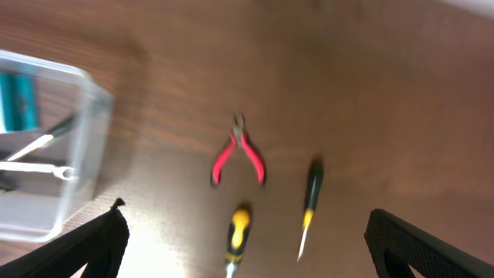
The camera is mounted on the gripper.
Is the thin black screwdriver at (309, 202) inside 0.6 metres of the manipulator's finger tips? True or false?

true

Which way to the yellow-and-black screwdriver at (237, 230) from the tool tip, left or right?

From what I can see, left.

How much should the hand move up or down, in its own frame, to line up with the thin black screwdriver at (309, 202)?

Move the gripper 17.6 centimetres down.

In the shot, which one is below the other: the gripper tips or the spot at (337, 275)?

In the shot, the spot at (337, 275) is below the gripper tips.

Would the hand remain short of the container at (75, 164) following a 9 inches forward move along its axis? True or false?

false

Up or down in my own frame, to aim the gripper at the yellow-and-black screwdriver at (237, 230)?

Go down.

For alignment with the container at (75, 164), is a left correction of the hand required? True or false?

true

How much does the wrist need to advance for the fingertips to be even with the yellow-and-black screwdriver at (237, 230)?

19.4 centimetres from the fingertips.

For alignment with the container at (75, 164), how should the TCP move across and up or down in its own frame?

Go 17.9 centimetres left and 6.3 centimetres down.

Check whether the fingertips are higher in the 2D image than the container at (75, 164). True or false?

False.

